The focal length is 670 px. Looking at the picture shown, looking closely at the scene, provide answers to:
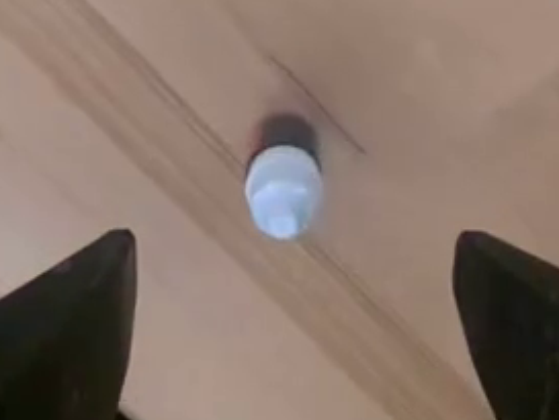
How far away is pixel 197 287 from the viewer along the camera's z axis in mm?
202

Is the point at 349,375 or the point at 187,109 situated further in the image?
the point at 349,375

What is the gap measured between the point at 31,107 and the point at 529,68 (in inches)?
5.26

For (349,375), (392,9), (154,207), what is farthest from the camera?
(349,375)

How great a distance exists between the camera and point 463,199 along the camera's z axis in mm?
187

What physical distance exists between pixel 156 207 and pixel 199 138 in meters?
0.025

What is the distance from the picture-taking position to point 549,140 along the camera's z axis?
0.178 m

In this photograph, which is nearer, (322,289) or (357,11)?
(357,11)

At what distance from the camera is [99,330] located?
0.081 m

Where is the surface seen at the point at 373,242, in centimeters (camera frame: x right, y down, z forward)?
(2.7, 0.9, 19.3)

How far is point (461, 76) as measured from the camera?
171 millimetres

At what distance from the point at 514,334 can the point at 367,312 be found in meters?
0.110

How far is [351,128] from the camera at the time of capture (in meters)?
0.179

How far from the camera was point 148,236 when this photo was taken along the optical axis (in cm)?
19.6

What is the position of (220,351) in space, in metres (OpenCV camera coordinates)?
(-0.019, 0.044, 0.212)

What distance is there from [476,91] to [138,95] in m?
0.090

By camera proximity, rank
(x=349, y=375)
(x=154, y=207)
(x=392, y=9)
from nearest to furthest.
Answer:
(x=392, y=9), (x=154, y=207), (x=349, y=375)

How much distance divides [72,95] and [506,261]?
12.7cm

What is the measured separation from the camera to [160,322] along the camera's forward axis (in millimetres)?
209

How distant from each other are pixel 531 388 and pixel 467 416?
0.137m

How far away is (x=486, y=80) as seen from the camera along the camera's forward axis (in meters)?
0.172

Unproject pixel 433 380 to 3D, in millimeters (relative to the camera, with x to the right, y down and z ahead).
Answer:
(47, 52, 213)

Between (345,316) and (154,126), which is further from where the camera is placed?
(345,316)
